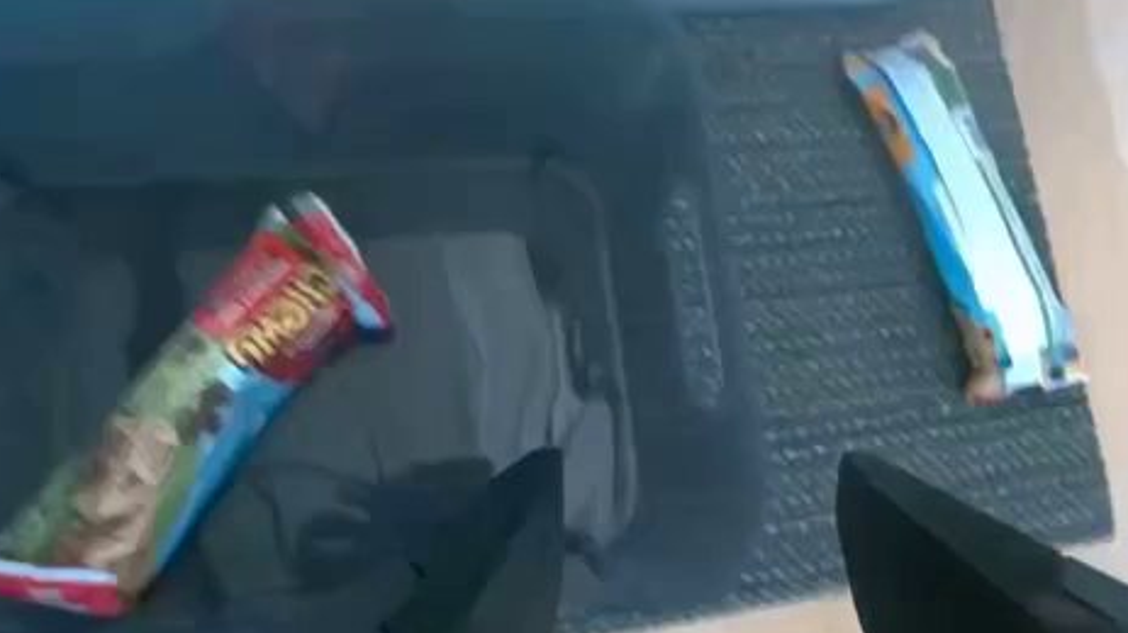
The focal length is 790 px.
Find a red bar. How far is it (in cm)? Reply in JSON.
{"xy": [174, 437], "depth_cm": 19.0}
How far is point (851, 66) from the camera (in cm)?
27.7
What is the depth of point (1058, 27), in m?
0.306
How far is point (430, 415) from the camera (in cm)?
23.0
